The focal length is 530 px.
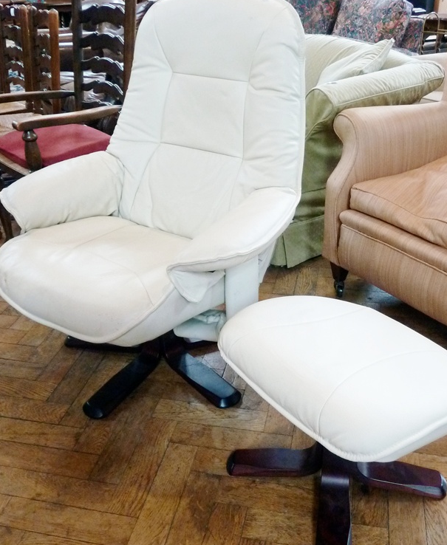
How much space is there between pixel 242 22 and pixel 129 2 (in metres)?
0.92

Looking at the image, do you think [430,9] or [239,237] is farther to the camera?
[430,9]

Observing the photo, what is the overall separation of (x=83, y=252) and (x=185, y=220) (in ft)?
1.05

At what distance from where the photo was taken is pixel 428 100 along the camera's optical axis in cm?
279

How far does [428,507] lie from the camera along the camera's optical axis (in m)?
1.20

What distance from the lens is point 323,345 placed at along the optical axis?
1054 mm

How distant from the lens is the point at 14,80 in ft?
9.39

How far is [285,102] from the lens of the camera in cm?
137

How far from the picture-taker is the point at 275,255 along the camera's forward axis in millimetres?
2118

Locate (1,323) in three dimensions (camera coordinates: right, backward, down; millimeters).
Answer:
(-779, -1864, 181)

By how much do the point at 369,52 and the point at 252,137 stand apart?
105cm

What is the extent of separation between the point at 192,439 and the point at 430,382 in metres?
0.67

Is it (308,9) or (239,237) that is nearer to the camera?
(239,237)

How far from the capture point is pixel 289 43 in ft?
4.40

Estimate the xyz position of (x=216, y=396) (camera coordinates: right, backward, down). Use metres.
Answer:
(-0.02, -1.48, 0.34)

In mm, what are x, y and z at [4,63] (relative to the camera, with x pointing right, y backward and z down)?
(-1210, -2916, -1156)

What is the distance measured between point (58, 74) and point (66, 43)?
1.54 meters

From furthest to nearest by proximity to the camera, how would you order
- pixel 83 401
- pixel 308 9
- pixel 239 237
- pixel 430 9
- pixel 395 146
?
pixel 430 9
pixel 308 9
pixel 395 146
pixel 83 401
pixel 239 237

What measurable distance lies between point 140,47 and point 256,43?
41 cm

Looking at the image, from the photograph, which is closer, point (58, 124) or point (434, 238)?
point (434, 238)

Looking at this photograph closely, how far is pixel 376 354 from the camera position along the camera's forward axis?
3.40ft

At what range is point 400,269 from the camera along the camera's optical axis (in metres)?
1.64

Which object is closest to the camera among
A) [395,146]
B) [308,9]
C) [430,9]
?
[395,146]
